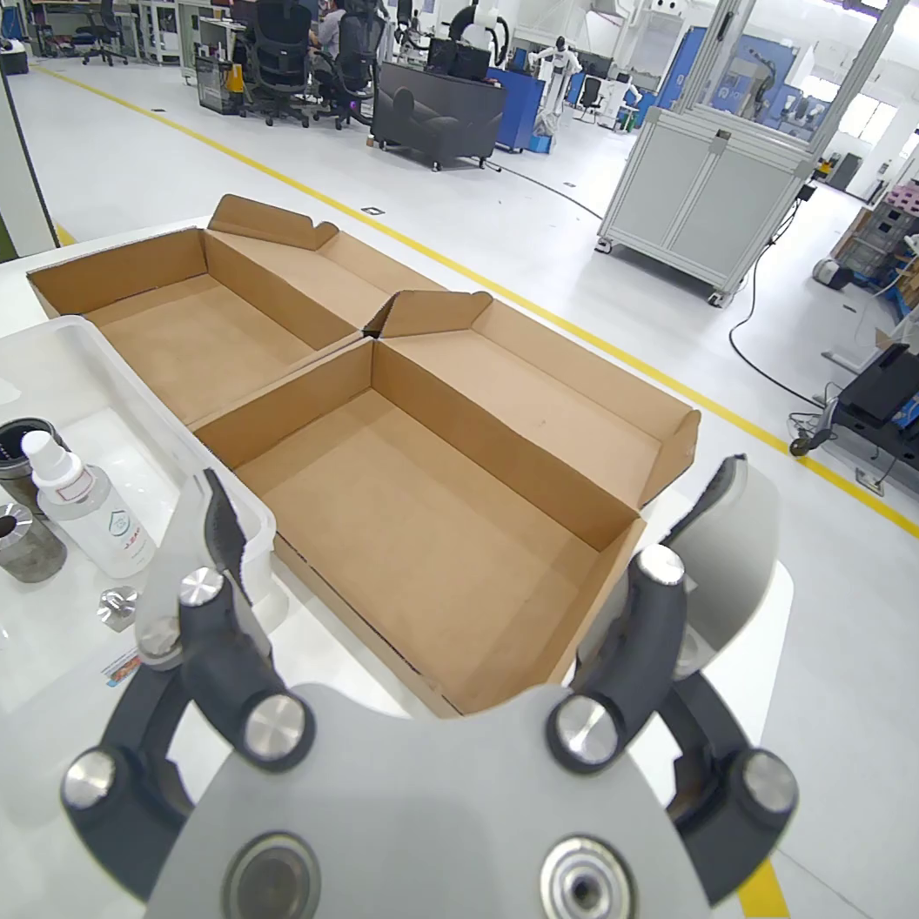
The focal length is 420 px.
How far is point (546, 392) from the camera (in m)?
0.500
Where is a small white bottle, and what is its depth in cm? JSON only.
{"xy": [83, 510], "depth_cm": 24.8}
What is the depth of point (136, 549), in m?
0.297
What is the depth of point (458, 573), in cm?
35.7
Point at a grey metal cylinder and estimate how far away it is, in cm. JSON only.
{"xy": [17, 541], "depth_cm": 26.4}
